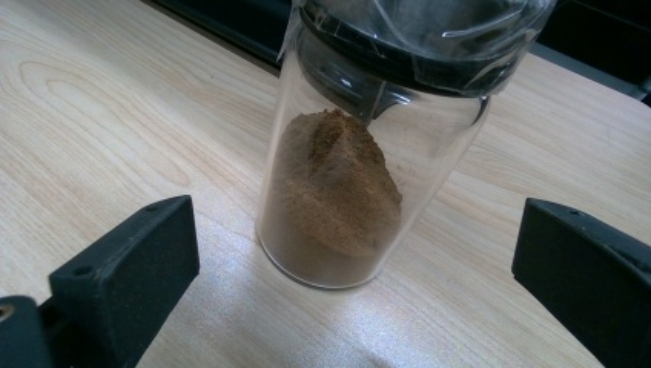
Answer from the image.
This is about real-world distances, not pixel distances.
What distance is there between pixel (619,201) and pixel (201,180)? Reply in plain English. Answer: Roughly 15.8 centimetres in a straight line.
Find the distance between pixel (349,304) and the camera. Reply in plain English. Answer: Estimated at 7.3 centimetres.
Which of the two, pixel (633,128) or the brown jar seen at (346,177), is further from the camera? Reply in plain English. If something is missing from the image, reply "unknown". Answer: pixel (633,128)
